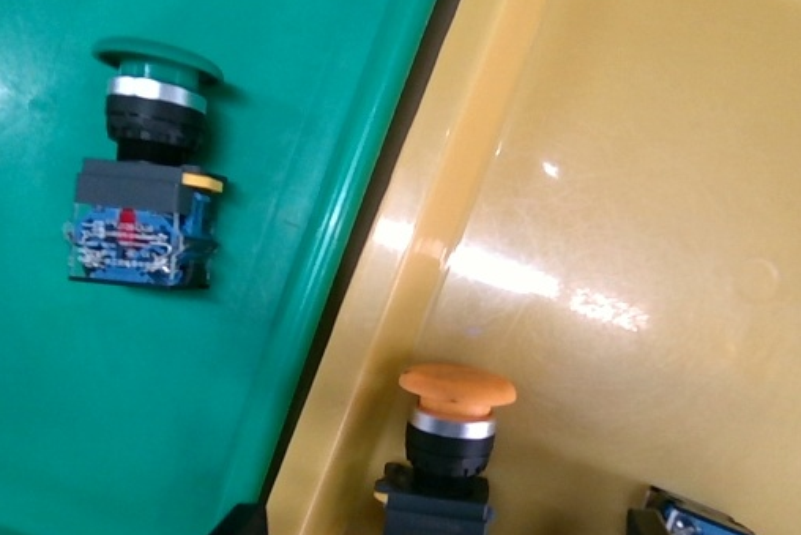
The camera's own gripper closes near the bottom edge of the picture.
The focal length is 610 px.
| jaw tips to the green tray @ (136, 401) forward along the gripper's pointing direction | 6 centimetres |
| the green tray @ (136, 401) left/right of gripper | left |
